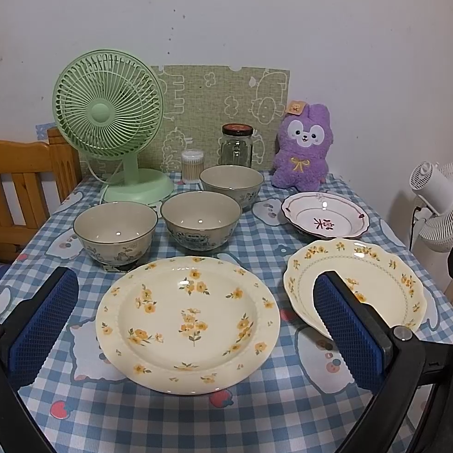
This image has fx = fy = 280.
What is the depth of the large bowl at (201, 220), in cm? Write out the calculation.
Actual span ≈ 12.0 cm
Opposite edges: (160, 211), (234, 228)
Apparent span = √((234 − 160)² + (228 − 211)²) = 76 px
Depth = focal length × actual span ÷ apparent span = 280 × 12.0 ÷ 76 = 44.2 cm
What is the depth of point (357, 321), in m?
0.073
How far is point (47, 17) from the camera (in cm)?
57.5
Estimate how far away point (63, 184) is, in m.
0.734
